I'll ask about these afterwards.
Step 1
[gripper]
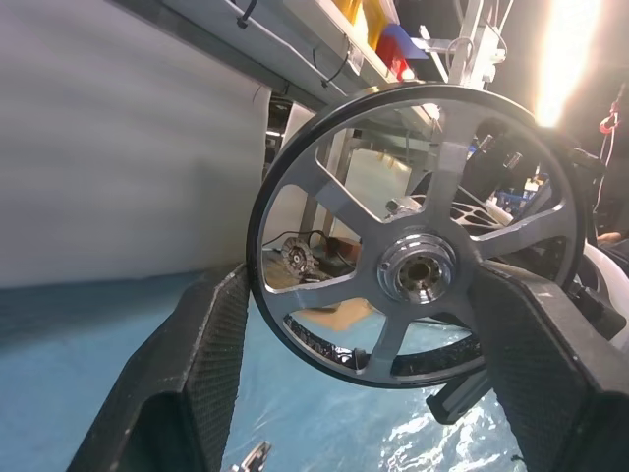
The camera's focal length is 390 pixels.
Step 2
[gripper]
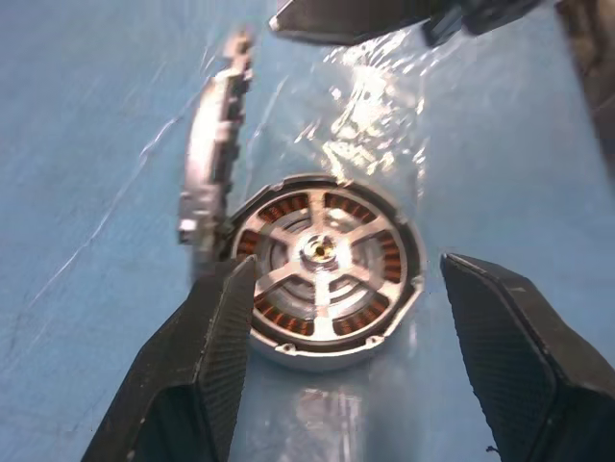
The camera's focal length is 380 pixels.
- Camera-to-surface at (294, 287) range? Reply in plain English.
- The distance between the camera and the surface at (294, 287) comes out to 168 millimeters.
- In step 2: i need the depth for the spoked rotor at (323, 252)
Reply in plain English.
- The camera sees the spoked rotor at (323, 252) at a depth of 175 millimeters.
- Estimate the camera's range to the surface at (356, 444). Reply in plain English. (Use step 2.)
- The camera sees the surface at (356, 444) at a depth of 157 millimeters.
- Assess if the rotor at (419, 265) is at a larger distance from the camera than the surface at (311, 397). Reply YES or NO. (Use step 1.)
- NO
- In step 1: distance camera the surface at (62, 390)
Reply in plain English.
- Relative to the camera, the surface at (62, 390) sits at a depth of 358 millimeters.
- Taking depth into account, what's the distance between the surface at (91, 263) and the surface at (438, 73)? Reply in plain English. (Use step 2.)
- The vector from the surface at (91, 263) to the surface at (438, 73) has a length of 280 millimeters.
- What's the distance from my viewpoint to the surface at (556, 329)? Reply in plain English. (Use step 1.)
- The camera is separated from the surface at (556, 329) by 65 millimeters.
